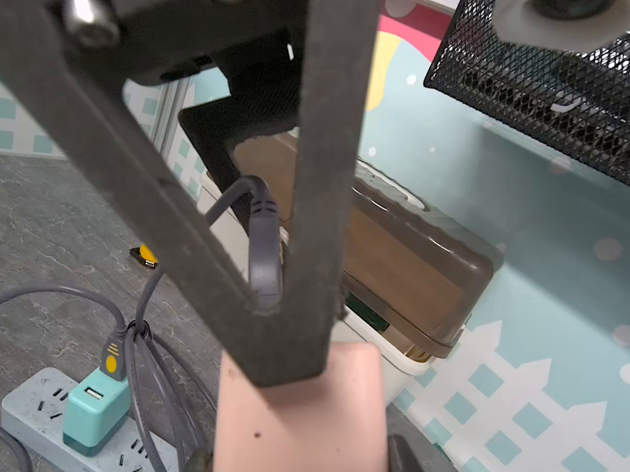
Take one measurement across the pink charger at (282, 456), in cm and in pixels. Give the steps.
Actual size ≈ 4.0 cm
Edge pixels: (213, 458), (388, 453)
Size in the image = sqrt((388 - 213)^2 + (458 - 453)^2) = 175 px
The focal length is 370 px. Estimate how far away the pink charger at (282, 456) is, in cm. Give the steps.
Distance from the camera = focal length * actual size / size in the image = 370 * 4.0 / 175 = 8.5 cm
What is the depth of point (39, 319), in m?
0.359
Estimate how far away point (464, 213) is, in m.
0.458
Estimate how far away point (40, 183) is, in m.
0.532
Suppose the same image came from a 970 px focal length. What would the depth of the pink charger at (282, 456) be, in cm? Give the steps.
Distance from the camera = focal length * actual size / size in the image = 970 * 4.0 / 175 = 22.2 cm
